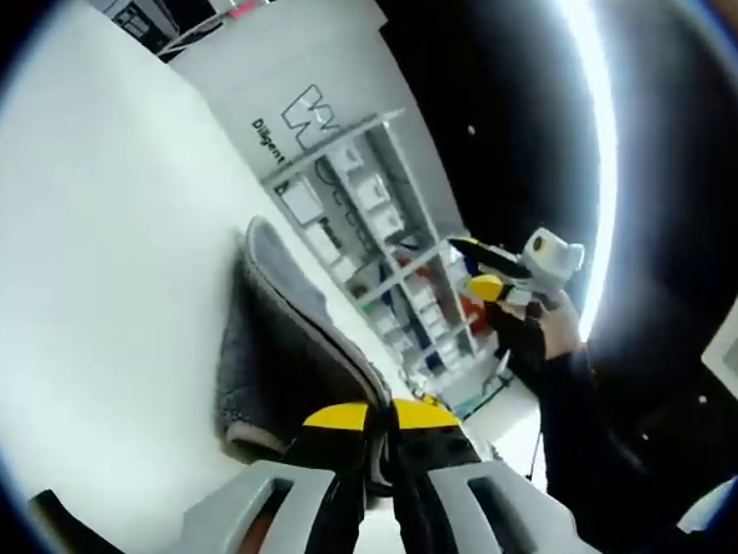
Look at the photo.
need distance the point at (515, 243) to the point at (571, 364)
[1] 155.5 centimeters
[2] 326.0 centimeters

[2] 326.0 centimeters

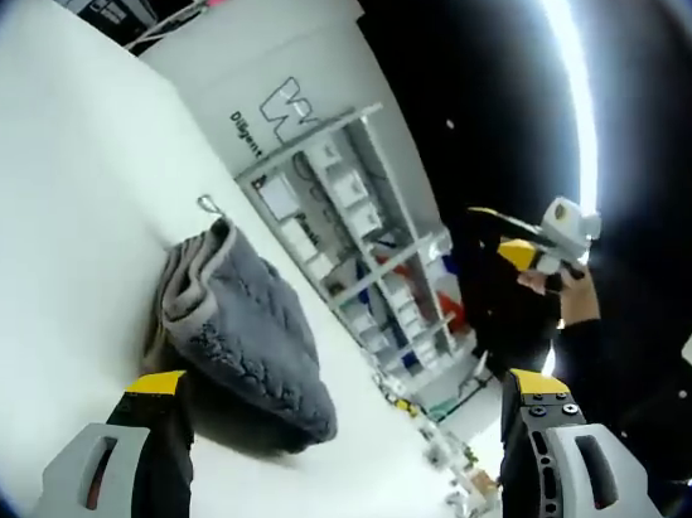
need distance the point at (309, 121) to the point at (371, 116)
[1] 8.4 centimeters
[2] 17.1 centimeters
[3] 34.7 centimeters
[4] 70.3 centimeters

[4] 70.3 centimeters

